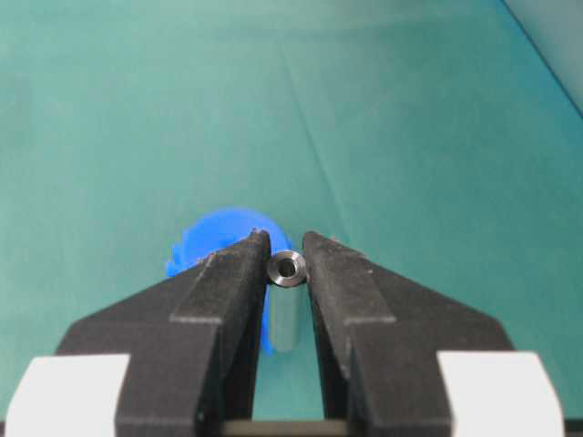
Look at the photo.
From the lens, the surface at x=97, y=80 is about 375 millimetres away.
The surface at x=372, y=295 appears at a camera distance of 101 millimetres.
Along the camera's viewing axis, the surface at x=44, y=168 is 333 millimetres out.
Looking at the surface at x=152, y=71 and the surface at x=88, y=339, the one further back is the surface at x=152, y=71.
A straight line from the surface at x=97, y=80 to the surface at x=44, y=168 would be 75 millimetres long.
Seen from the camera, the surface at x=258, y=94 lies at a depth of 382 millimetres.
